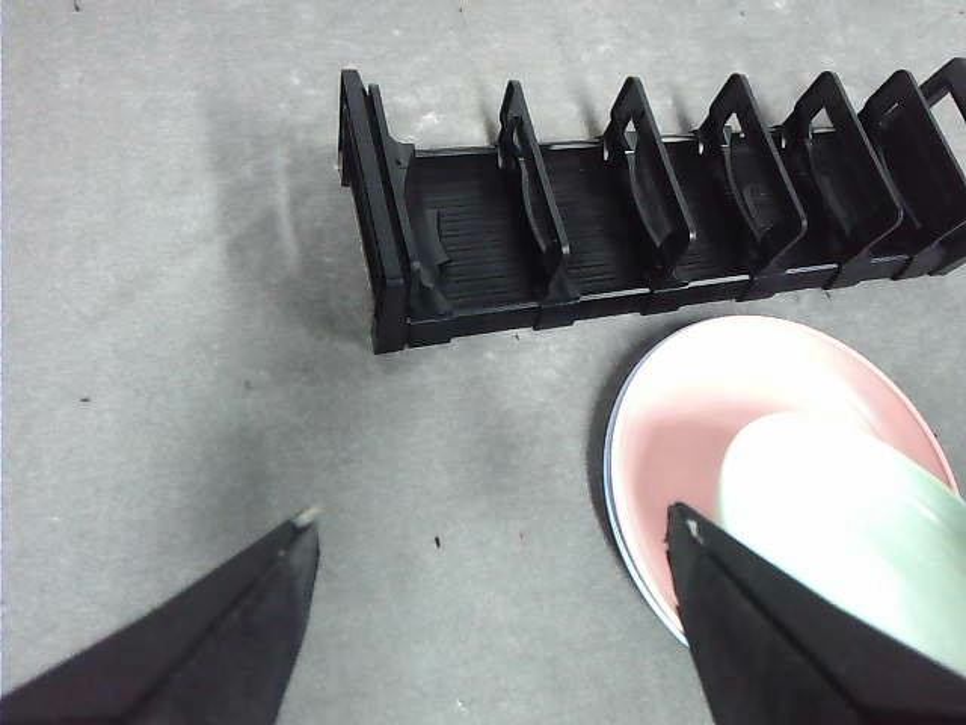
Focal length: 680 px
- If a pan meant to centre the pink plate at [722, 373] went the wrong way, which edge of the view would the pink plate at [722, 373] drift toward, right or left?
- right
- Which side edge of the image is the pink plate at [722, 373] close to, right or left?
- right
